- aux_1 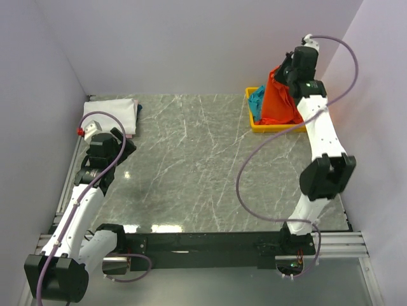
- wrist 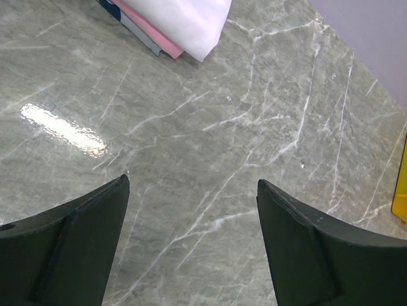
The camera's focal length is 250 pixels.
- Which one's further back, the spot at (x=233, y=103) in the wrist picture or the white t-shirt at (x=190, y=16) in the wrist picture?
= spot at (x=233, y=103) in the wrist picture
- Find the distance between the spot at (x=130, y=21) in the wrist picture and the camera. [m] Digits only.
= 0.294
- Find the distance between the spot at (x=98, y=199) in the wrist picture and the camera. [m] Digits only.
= 0.107
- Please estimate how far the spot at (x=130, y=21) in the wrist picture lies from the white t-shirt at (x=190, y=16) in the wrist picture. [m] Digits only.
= 0.078
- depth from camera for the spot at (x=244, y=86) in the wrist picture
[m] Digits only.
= 0.389
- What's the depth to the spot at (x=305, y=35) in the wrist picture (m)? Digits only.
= 0.462
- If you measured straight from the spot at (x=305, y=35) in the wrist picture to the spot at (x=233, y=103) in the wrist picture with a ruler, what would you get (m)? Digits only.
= 0.218
